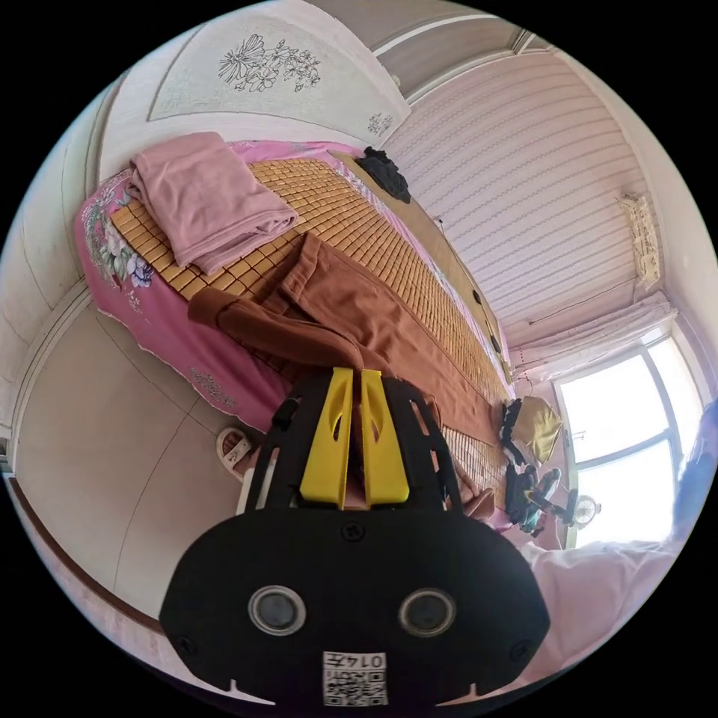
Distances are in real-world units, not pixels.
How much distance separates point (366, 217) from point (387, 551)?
987mm

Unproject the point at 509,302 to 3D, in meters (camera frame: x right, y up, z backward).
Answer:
(1.776, 0.768, -2.102)

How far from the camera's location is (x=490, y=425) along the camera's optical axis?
0.960 m

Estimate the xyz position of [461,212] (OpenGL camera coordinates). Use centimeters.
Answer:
(98.9, 152.2, -162.1)

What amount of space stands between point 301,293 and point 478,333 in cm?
131.3

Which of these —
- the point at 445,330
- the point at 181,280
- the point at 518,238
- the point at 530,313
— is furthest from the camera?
the point at 530,313

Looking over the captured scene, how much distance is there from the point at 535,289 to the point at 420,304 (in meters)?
2.177

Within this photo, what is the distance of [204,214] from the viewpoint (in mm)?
248

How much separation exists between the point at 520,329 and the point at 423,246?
2.070 meters

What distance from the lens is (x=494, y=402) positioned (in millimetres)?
1132

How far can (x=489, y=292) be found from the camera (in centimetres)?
212.4

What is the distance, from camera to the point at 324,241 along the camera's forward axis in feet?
1.687

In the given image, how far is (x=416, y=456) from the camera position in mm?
73

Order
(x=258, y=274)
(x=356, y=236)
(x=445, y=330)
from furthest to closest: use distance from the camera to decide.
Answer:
(x=445, y=330)
(x=356, y=236)
(x=258, y=274)

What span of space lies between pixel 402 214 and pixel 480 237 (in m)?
1.184

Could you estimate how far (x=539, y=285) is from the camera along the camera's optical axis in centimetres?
178.5

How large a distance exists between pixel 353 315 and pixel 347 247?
0.900ft

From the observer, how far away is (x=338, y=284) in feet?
1.484

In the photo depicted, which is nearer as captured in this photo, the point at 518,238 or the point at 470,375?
the point at 470,375

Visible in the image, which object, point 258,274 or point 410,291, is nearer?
point 258,274

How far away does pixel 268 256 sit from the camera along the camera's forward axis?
1.238 ft

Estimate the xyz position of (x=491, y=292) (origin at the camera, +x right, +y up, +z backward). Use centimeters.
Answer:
(151.6, 86.8, -210.3)
